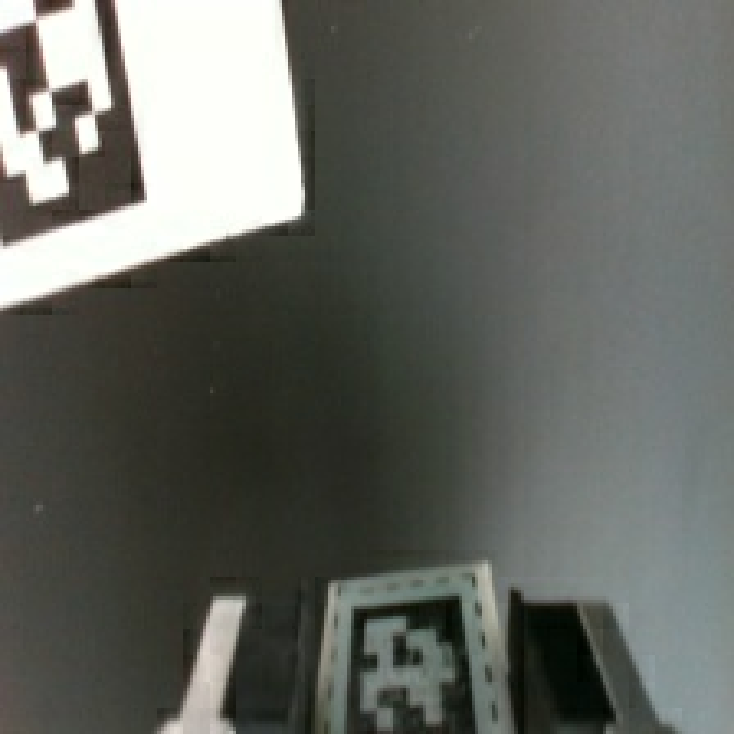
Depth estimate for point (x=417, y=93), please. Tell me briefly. Point (x=417, y=93) sits 17.0 cm from the camera.
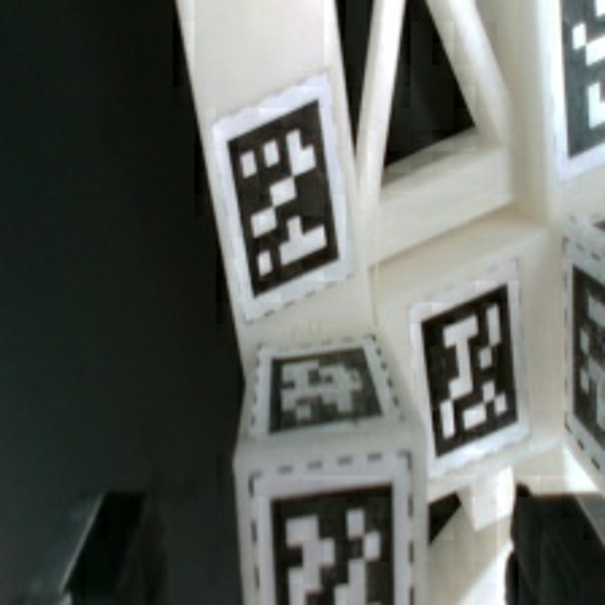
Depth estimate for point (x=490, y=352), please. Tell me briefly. Point (x=490, y=352) sits 9.7 cm from the camera.
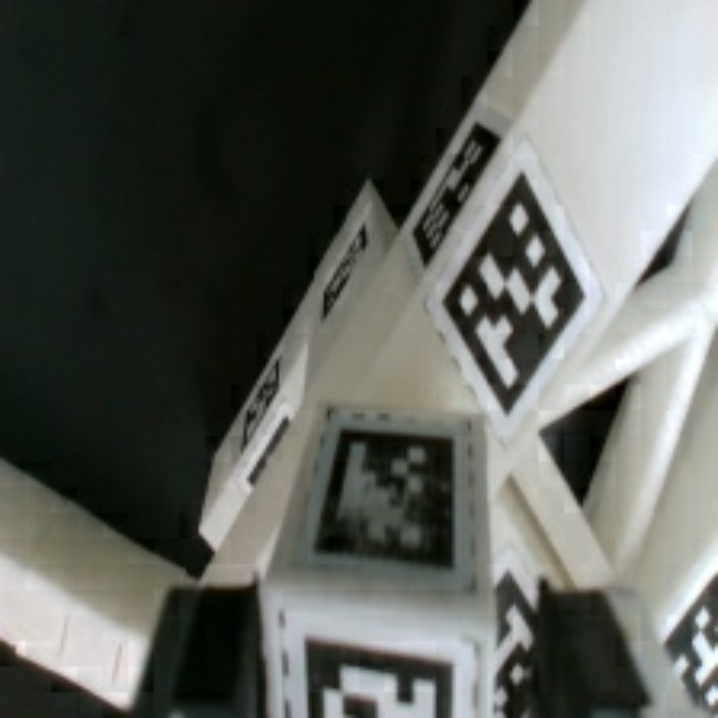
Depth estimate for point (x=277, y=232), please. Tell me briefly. Point (x=277, y=232) sits 19.2 cm from the camera.
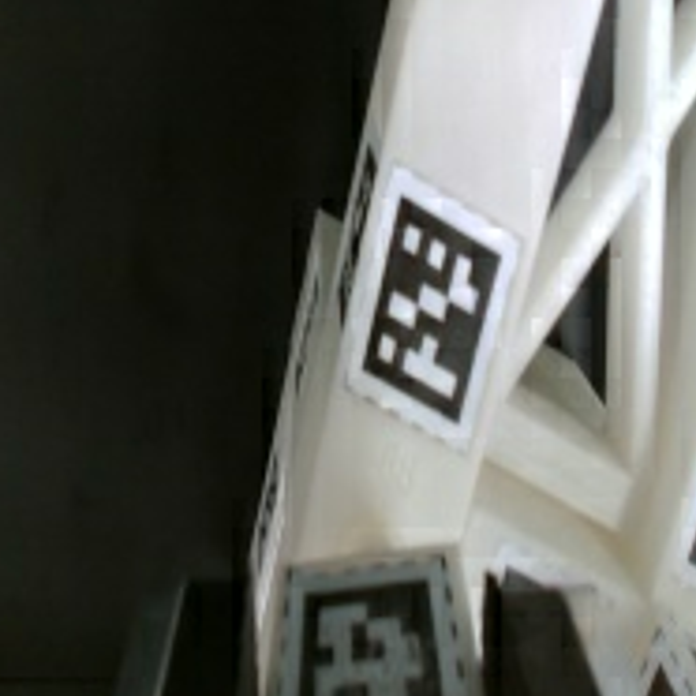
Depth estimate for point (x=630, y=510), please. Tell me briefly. Point (x=630, y=510) sits 12.7 cm from the camera.
